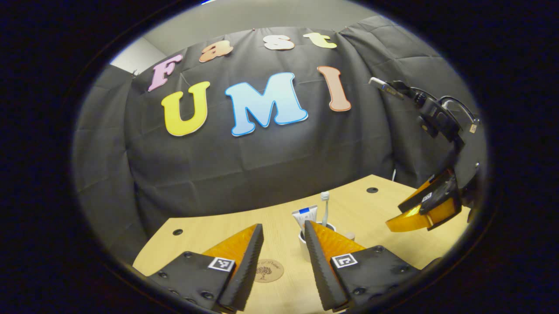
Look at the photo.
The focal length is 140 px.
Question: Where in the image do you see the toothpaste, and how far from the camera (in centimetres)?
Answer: (306, 216), 25 cm

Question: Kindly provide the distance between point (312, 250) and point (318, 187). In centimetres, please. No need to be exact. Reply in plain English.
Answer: I get 68 cm.

